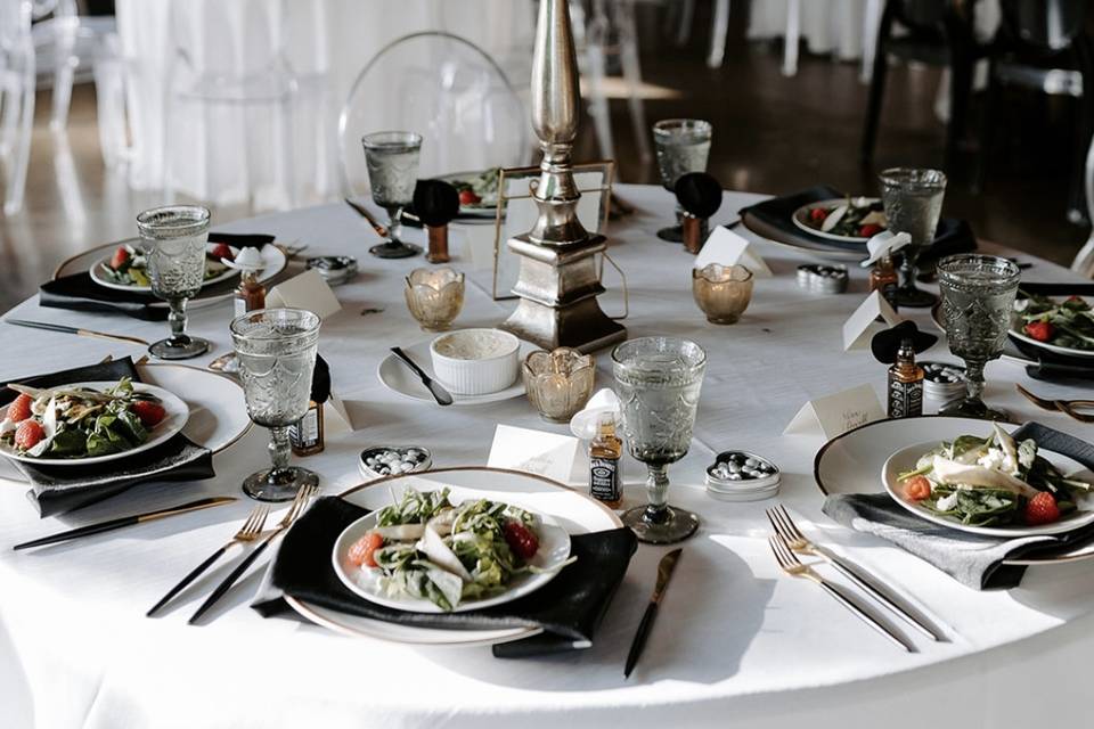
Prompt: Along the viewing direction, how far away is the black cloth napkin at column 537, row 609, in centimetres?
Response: I'd estimate 148.5 centimetres.

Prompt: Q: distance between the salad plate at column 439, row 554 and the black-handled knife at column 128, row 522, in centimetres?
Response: About 30.9 centimetres apart.

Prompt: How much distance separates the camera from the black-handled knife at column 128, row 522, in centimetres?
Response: Close to 166.3 centimetres.

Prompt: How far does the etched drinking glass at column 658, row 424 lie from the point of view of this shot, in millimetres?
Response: 1614 millimetres.

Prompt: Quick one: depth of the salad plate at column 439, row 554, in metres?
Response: I'd estimate 1.507 metres.

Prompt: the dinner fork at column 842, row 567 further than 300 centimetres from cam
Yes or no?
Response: No.

